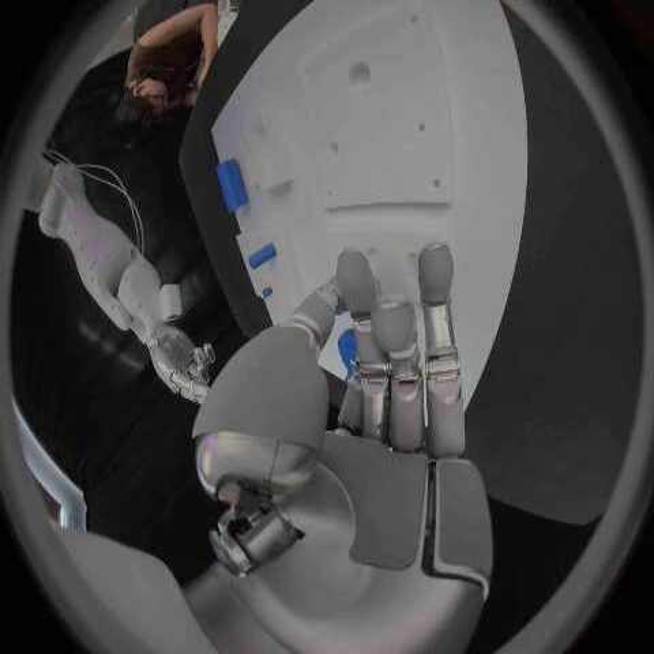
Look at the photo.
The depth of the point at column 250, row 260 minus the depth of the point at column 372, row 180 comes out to 9.6 cm.
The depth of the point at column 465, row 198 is 9.3 cm.
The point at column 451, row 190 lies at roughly 9.2 cm from the camera.
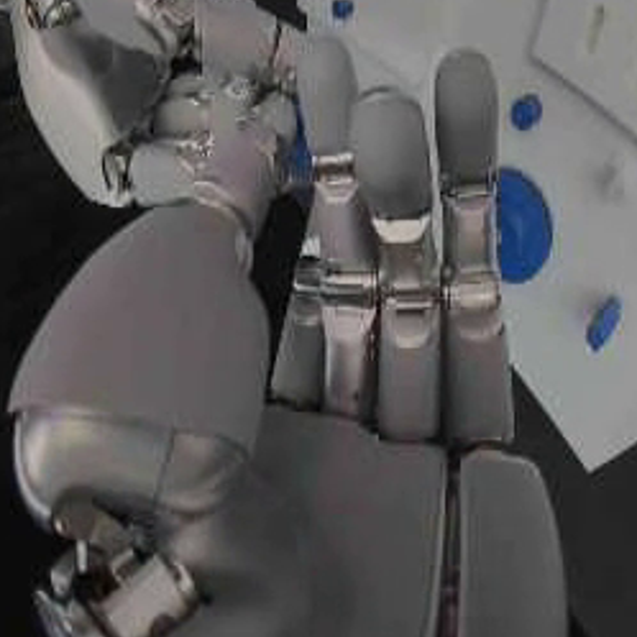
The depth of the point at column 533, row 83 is 15.4 cm.
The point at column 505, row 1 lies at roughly 14.2 cm from the camera.
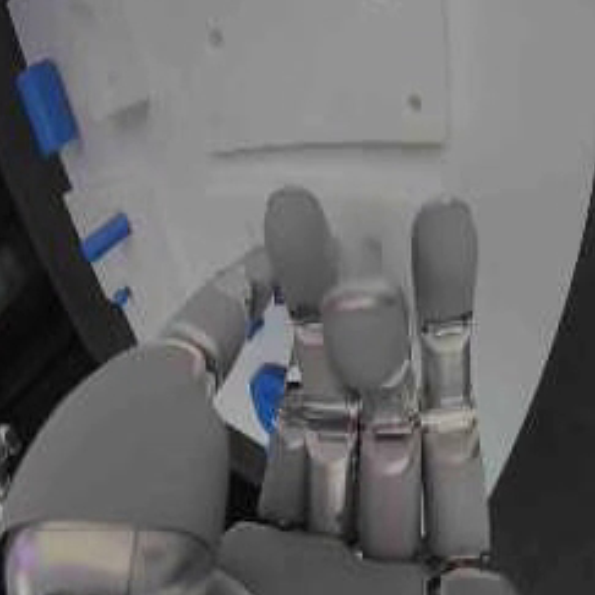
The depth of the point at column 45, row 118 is 19.5 cm.
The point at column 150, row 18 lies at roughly 13.9 cm from the camera.
